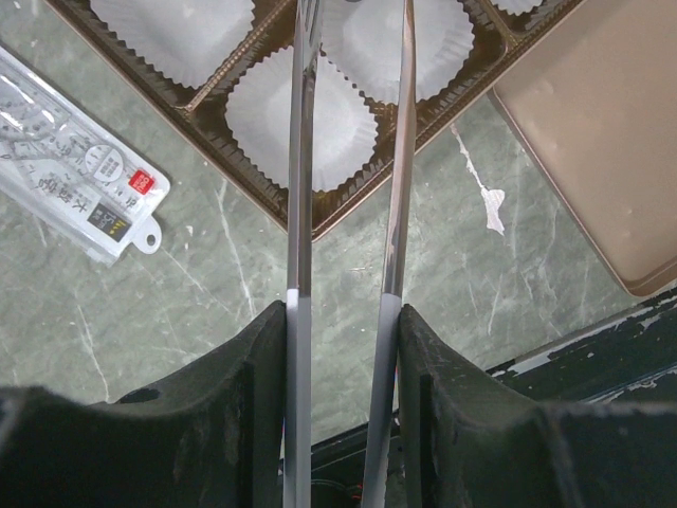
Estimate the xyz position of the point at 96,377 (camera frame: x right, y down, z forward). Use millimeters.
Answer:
(-195, 100, 378)

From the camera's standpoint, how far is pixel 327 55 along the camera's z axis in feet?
0.857

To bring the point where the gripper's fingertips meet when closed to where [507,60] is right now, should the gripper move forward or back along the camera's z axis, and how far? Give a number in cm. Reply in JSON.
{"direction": "forward", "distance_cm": 8.3}

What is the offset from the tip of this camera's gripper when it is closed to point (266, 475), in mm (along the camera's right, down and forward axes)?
(-19, 32, -45)

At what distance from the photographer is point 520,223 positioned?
1.035 ft

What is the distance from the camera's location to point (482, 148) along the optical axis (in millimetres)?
298

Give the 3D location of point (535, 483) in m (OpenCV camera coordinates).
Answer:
(0.016, 0.018, 0.035)

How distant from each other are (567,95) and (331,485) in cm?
35.3

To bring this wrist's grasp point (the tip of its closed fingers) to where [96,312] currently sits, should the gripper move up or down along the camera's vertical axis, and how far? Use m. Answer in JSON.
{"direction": "down", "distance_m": 0.026}

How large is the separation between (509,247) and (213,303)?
0.222 meters

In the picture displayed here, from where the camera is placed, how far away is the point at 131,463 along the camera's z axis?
51 mm

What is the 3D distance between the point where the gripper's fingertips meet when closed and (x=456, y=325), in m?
0.221

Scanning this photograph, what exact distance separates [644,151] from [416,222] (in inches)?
6.30

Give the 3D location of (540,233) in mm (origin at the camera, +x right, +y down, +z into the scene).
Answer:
(144, -15, 318)

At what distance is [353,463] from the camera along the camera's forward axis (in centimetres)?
39.3

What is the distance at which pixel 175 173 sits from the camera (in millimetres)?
313

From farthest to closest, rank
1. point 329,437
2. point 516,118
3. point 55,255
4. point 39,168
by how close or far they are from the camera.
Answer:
point 329,437 → point 55,255 → point 39,168 → point 516,118

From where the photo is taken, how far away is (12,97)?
0.295 meters

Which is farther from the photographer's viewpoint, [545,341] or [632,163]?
[545,341]

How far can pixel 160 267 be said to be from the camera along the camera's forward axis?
1.113 ft

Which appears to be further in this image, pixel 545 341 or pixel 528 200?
pixel 545 341

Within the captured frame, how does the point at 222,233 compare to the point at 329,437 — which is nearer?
the point at 222,233

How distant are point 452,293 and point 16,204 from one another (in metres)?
0.314

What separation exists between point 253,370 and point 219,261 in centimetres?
25.3

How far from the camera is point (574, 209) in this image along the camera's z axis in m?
0.310

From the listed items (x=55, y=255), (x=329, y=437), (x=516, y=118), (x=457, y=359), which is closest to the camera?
(x=457, y=359)

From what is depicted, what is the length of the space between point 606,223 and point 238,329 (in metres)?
0.282
